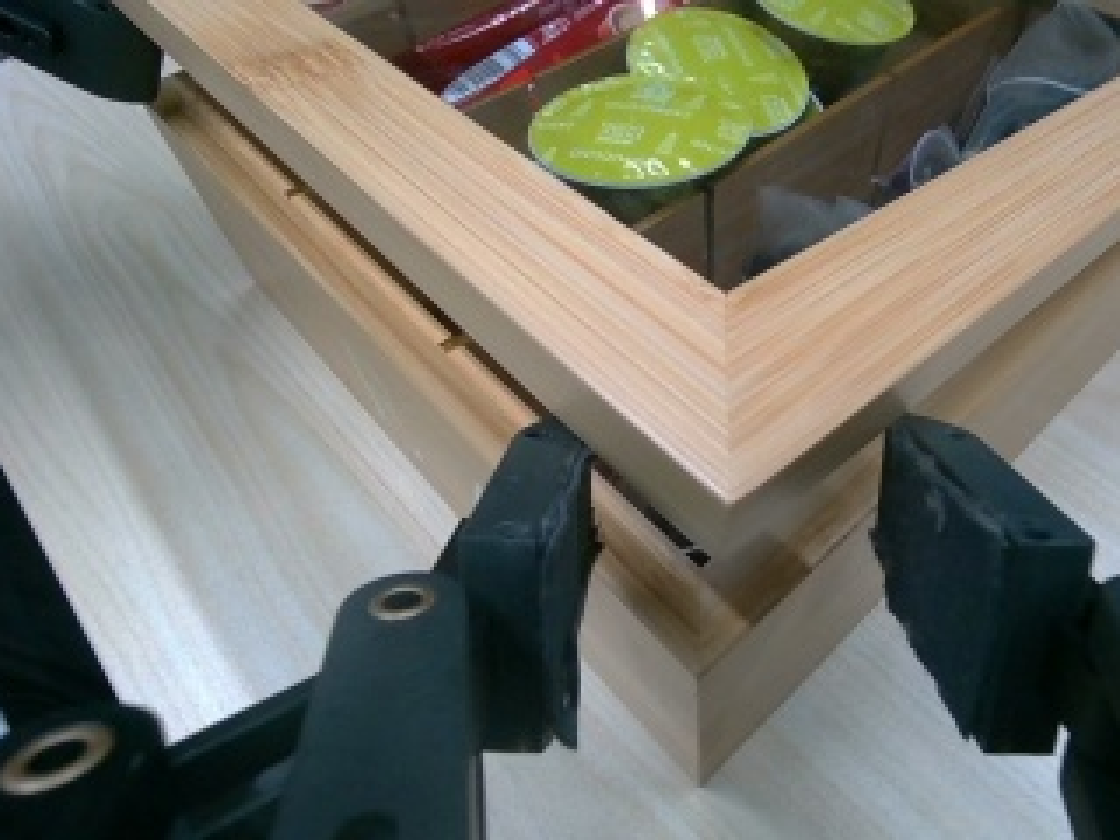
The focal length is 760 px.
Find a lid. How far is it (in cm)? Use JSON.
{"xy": [631, 131], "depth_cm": 17.9}
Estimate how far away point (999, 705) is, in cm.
7.3
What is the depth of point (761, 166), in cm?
18.4
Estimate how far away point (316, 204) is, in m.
0.177
